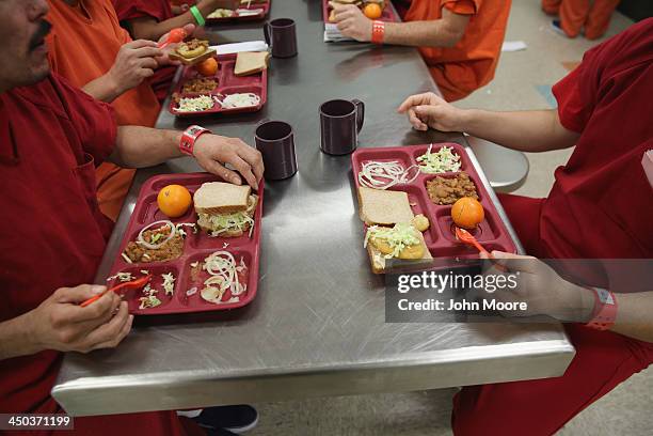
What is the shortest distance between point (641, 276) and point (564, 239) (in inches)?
7.9

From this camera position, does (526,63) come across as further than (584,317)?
Yes

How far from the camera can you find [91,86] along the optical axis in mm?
1533

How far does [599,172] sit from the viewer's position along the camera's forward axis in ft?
3.76

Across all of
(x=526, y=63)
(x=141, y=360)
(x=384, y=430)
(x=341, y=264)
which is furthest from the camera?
(x=526, y=63)

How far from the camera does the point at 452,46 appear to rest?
6.54 feet

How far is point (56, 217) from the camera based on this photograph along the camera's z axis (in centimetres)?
107

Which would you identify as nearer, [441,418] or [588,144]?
[588,144]

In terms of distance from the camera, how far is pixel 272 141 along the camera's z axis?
1.26 meters

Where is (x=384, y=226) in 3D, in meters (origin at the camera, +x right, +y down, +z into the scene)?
(0.14, 0.02, 1.10)

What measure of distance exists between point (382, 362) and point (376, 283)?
194mm

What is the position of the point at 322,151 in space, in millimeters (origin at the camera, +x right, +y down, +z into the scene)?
(-12, -209, 1431)

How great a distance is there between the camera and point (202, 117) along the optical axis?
5.28 feet

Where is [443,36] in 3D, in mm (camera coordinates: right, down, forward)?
(487, -754, 1900)

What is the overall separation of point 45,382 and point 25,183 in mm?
472

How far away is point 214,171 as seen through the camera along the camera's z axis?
125 centimetres

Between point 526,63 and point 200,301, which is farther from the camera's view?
point 526,63

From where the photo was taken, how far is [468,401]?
1.34 m

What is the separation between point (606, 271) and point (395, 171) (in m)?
0.59

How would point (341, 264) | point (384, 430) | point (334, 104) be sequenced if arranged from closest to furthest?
point (341, 264) < point (334, 104) < point (384, 430)

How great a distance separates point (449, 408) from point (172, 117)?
4.92 feet

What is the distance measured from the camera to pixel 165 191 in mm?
1173

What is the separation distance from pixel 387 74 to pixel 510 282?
1.10 metres
